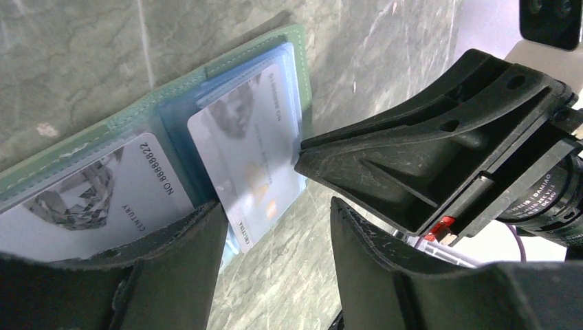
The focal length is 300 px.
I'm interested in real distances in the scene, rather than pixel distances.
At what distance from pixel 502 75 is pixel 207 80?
0.462ft

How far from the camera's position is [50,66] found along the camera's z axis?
0.086 meters

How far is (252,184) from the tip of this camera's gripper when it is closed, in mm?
16

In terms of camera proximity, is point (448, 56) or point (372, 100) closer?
point (372, 100)

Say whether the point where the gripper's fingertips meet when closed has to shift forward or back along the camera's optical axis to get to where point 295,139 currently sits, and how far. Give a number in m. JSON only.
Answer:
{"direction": "forward", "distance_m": 0.021}

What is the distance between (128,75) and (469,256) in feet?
2.537

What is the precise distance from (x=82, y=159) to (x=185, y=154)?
0.037 m

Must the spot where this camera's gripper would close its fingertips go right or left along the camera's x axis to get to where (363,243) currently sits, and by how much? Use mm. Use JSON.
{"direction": "right", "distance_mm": 27}

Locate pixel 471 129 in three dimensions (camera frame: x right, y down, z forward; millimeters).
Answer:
(88, -18, 143)

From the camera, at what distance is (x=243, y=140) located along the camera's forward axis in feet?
0.446

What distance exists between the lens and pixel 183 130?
0.390 ft

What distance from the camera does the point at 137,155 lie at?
0.104m

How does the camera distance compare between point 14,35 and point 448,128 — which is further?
point 448,128

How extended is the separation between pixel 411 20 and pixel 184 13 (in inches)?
8.94

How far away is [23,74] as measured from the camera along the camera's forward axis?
0.082m

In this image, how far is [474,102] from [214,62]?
12.4 cm

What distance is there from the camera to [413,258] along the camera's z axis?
74 mm

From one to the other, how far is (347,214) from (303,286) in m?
0.177

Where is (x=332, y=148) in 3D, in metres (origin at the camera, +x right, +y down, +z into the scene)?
(0.022, -0.010, 0.158)

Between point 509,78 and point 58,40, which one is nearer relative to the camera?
point 58,40

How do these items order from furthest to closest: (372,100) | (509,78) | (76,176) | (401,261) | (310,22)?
(372,100) → (310,22) → (509,78) → (76,176) → (401,261)

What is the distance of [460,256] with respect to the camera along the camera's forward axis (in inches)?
27.01

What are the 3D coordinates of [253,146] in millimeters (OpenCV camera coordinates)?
(-18, -10, 142)

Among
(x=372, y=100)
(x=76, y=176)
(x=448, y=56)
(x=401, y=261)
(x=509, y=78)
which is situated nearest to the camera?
(x=401, y=261)

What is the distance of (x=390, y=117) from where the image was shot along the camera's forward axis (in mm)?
173

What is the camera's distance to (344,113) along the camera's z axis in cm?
22.6

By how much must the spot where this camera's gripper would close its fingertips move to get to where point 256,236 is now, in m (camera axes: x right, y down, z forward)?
(-0.014, 0.023, 0.021)
